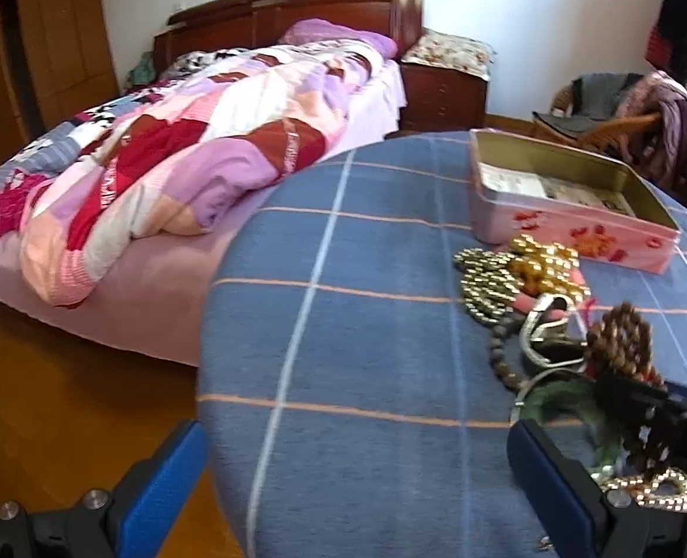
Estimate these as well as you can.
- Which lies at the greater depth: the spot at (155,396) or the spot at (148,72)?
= spot at (148,72)
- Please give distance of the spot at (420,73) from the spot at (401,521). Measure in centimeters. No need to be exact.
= 220
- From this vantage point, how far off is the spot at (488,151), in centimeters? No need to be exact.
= 36
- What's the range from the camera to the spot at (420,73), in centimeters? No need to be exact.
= 183
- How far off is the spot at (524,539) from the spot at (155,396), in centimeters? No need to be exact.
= 97
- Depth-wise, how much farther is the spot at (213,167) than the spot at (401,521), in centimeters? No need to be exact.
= 43
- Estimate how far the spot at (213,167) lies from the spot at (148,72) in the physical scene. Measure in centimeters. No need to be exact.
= 267
